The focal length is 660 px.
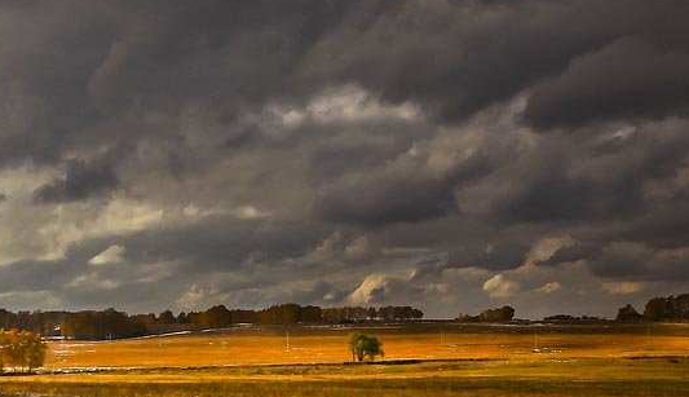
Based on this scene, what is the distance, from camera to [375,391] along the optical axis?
188 ft

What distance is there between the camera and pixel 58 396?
2862cm

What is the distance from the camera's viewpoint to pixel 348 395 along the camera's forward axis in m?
52.9

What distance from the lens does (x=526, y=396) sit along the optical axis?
55.7 meters

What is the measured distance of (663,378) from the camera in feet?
255

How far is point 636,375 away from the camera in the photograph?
81.9m

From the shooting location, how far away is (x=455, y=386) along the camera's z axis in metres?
67.4
